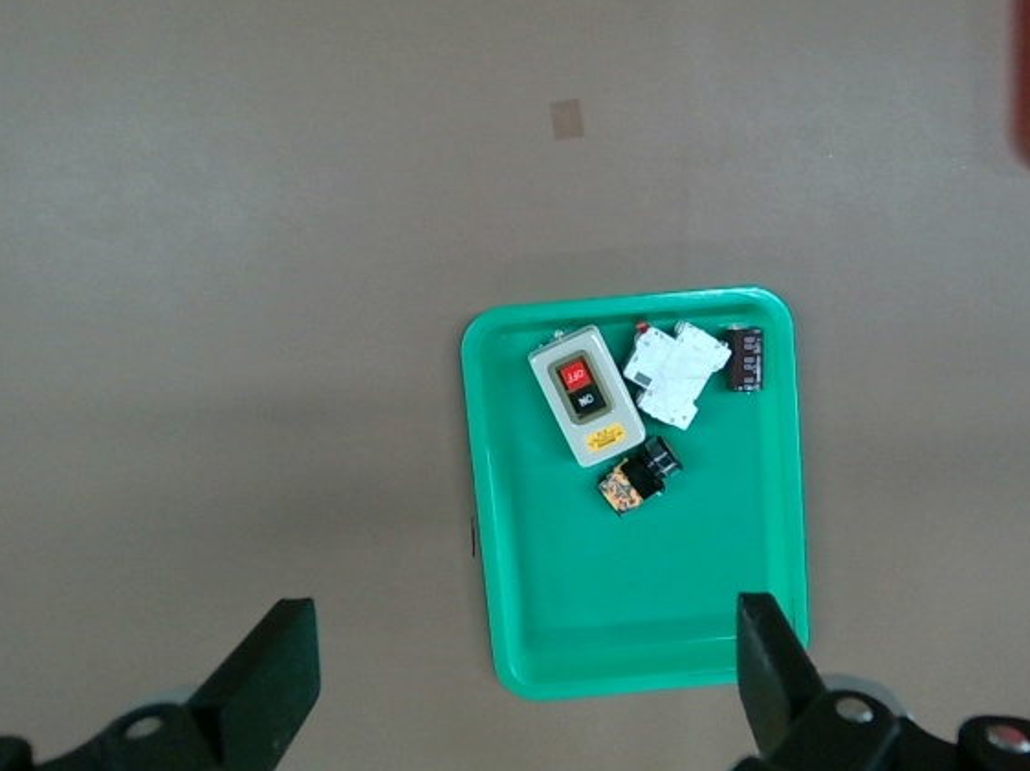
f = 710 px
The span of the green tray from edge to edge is 0.264 m.
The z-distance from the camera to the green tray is 0.610 m.
